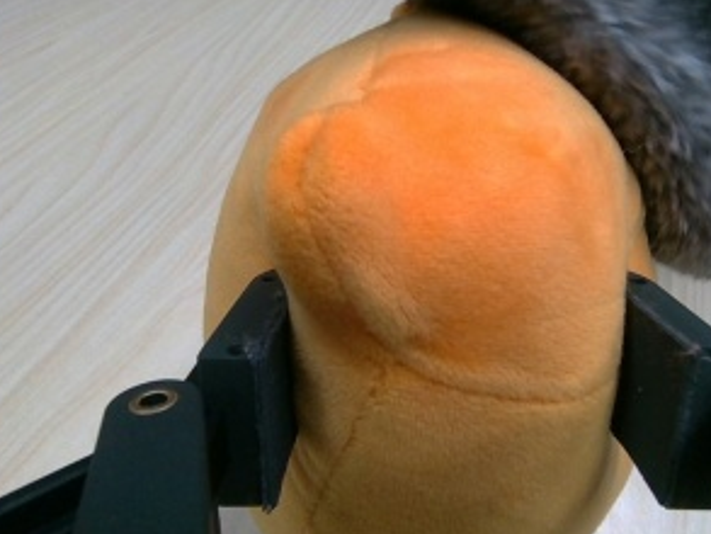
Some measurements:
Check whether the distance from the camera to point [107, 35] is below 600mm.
yes
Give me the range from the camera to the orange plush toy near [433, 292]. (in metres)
About 0.069m.
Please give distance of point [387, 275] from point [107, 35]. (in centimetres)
~41.9cm
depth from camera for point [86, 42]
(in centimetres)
Close to 39.6cm.
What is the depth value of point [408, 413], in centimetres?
Estimated at 7.2cm.
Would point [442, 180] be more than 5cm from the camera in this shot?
yes
